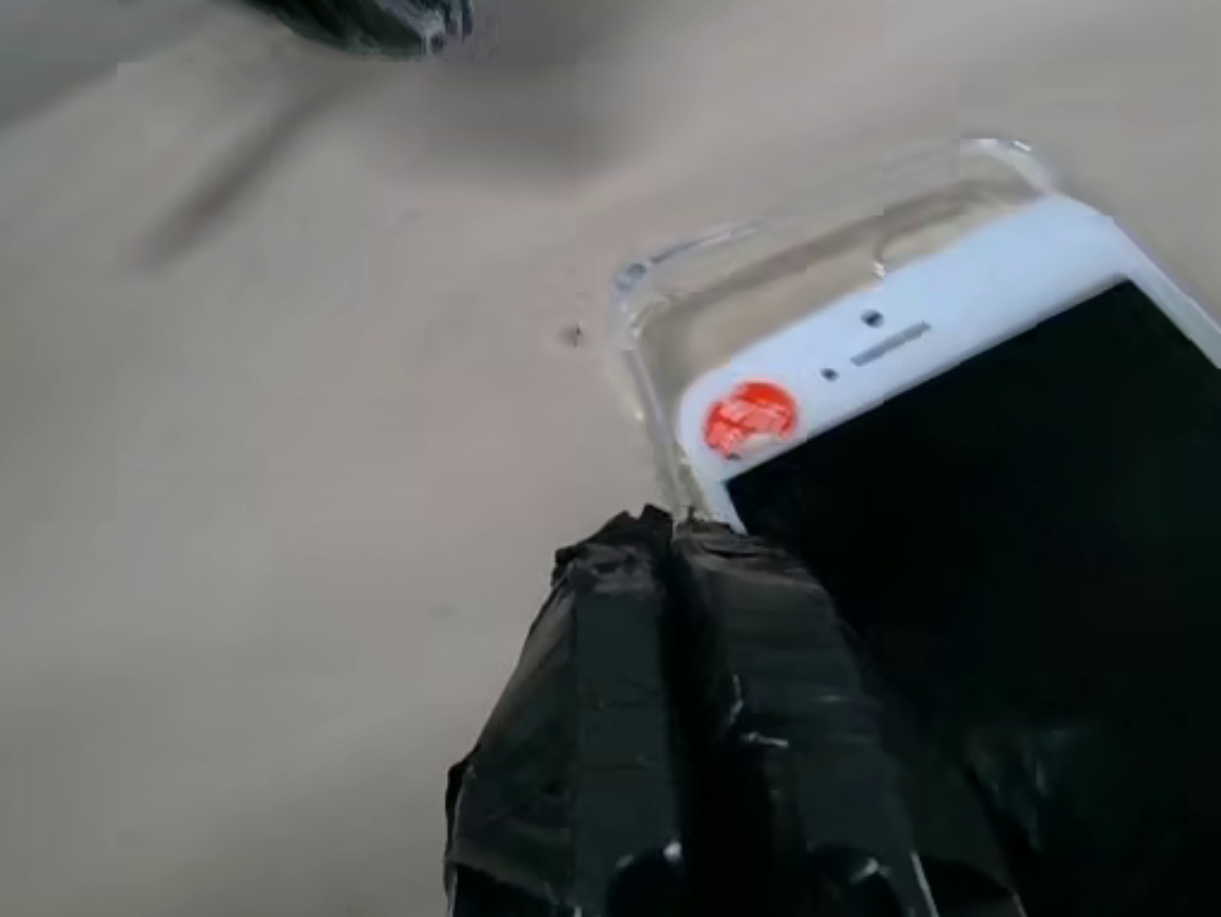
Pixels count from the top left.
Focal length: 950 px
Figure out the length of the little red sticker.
1.2 cm
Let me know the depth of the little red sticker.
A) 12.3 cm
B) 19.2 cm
A
